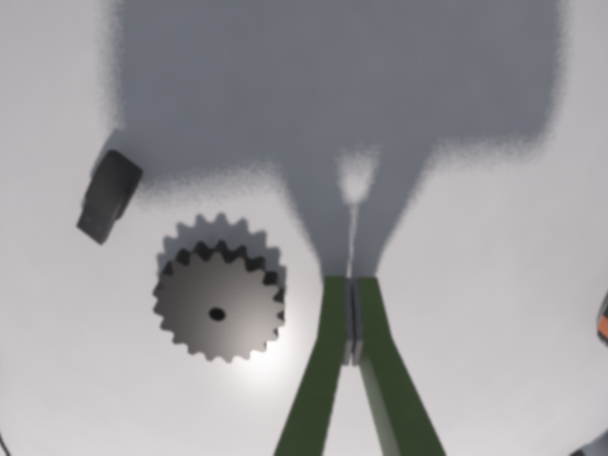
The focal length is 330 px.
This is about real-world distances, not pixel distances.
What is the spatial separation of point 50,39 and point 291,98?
8.9 cm

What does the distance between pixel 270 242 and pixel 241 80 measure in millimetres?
52

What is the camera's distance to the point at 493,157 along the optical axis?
0.335 feet

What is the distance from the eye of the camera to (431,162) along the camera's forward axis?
0.102 meters

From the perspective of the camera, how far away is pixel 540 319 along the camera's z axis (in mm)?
136

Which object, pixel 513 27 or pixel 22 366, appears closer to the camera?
pixel 513 27

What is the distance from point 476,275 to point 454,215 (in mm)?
31

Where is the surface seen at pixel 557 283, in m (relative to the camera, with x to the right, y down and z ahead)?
(0.128, 0.028, 0.128)

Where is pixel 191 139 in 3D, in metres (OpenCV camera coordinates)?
(-0.034, -0.027, 0.094)

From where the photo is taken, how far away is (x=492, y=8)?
82 mm

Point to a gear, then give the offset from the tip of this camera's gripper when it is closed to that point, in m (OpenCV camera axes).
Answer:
(224, 290), offset (-0.041, -0.002, -0.009)

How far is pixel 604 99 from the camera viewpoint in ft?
0.309

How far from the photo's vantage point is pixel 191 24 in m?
0.080

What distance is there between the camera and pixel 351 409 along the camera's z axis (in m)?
0.145

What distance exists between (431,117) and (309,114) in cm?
3.9

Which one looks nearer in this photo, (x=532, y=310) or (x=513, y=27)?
(x=513, y=27)

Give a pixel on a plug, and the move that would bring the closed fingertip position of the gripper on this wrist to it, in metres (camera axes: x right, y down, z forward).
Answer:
(108,195), offset (-0.077, -0.032, -0.021)

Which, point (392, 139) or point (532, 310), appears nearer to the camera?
point (392, 139)

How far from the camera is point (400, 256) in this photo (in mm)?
114
